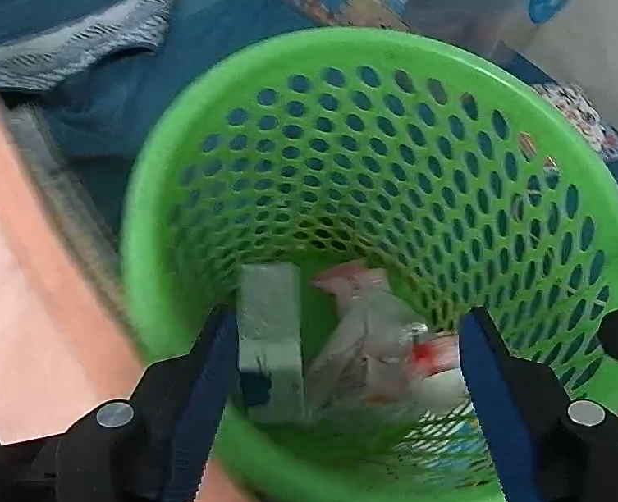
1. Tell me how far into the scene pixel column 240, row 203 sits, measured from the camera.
roughly 0.333 m
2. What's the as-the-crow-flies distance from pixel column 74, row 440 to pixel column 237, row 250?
roughly 0.310 m
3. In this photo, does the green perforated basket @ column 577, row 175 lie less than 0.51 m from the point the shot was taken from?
yep
